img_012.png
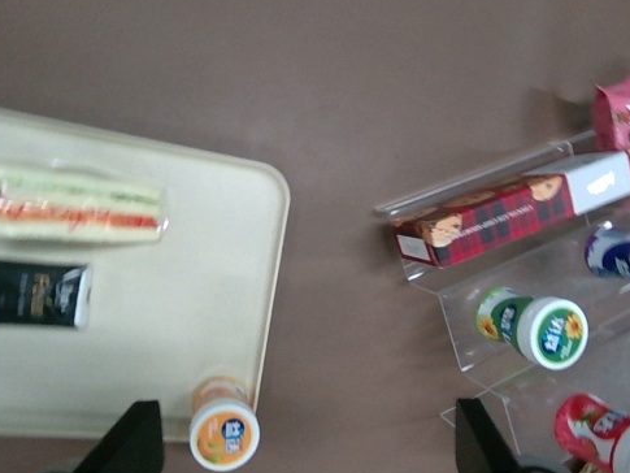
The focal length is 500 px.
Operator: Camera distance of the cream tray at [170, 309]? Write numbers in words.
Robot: forty-seven centimetres
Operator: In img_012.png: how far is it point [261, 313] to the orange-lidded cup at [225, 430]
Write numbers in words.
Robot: twelve centimetres
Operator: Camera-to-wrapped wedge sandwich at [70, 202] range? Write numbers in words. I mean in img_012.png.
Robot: thirty-nine centimetres
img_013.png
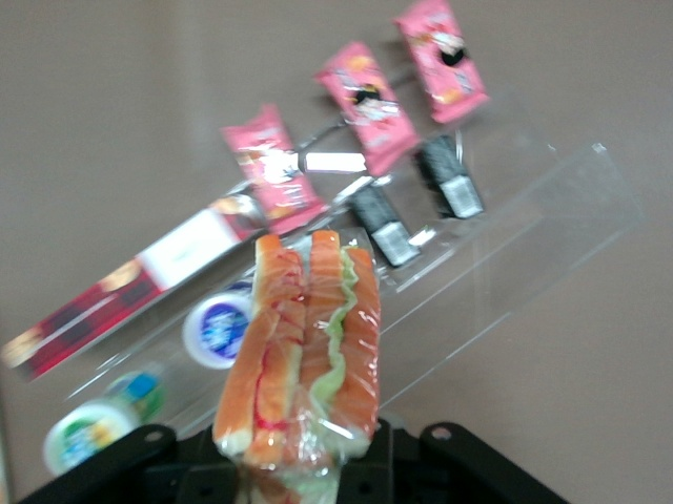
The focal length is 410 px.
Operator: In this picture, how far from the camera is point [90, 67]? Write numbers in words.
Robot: forty-five centimetres
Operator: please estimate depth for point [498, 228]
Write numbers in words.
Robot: forty-nine centimetres
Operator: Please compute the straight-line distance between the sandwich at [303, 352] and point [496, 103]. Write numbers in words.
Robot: forty-seven centimetres
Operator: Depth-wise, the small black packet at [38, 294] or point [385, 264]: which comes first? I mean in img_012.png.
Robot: the small black packet at [38, 294]
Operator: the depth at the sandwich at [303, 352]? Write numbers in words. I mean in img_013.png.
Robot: eleven centimetres
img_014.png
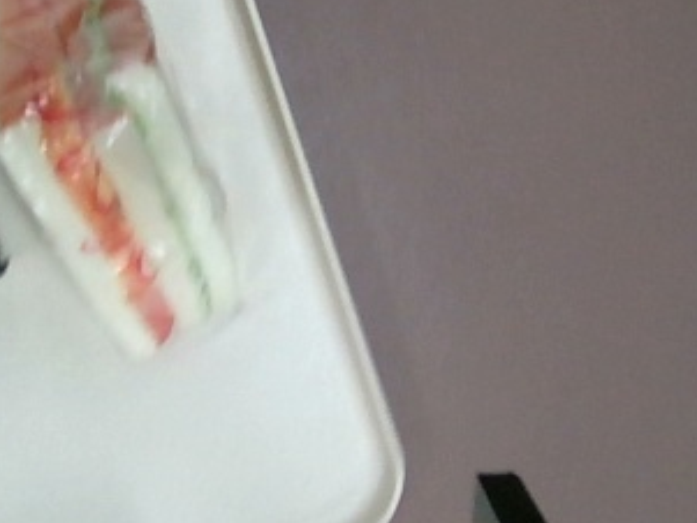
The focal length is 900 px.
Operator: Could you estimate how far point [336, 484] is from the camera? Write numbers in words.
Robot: thirty-nine centimetres
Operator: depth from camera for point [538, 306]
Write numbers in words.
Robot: forty centimetres
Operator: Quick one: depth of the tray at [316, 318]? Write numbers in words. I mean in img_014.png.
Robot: thirty-seven centimetres
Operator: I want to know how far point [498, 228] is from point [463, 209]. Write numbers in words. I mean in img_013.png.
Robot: seventeen centimetres
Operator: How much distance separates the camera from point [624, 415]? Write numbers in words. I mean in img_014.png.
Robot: forty-two centimetres
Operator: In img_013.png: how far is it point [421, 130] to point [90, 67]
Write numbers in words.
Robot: thirty-eight centimetres
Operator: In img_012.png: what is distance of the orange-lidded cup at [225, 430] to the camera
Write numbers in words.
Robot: forty-one centimetres
